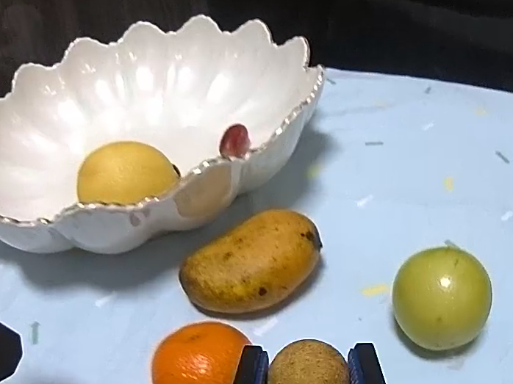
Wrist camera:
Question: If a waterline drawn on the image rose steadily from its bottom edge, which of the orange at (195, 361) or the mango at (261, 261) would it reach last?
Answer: The mango.

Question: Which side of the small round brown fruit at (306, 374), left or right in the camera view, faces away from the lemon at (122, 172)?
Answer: Right.

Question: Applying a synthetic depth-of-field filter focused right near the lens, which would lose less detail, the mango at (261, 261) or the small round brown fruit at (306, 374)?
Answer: The small round brown fruit.

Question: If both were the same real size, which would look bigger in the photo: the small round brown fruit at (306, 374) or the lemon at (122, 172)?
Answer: The small round brown fruit.

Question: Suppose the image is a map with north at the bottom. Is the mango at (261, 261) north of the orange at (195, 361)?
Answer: No.

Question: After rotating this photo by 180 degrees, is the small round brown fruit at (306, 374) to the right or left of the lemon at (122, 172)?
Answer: Left.

